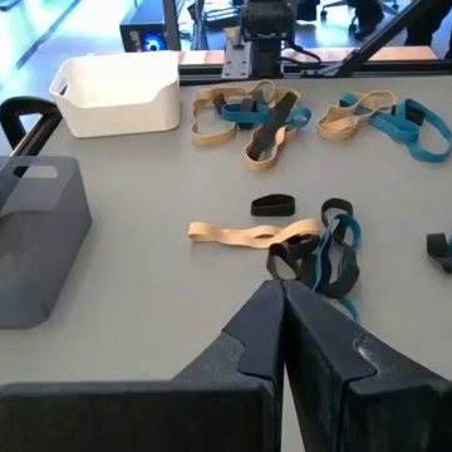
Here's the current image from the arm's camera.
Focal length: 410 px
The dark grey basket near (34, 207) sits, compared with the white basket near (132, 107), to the left in the photo.
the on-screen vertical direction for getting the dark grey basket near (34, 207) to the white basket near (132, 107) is up
